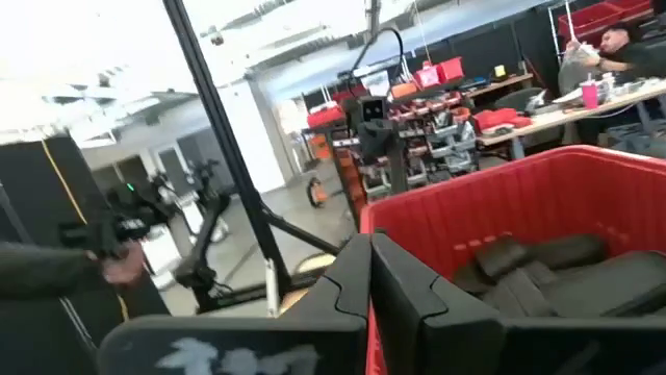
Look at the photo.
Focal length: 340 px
<question>I want to know how far the bin near column 521, row 198 is from the camera. A rough figure will do.</question>
<answer>about 0.7 metres</answer>
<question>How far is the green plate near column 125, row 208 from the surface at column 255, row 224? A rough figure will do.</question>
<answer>no green plate in this image</answer>
